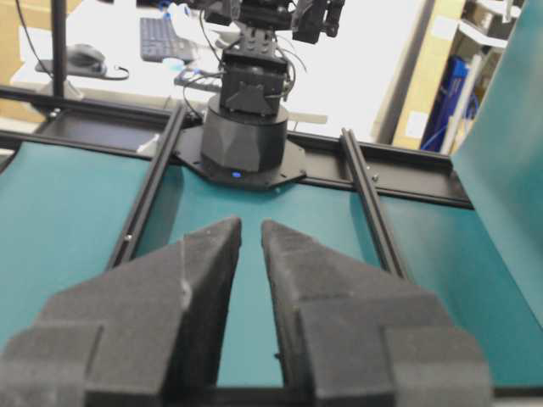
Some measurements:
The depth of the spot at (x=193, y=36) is 144cm.
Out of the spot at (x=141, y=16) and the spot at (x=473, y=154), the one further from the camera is the spot at (x=141, y=16).
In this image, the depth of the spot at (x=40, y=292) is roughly 54cm.
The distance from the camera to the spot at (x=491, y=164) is 81cm.
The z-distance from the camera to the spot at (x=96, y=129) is 89cm.
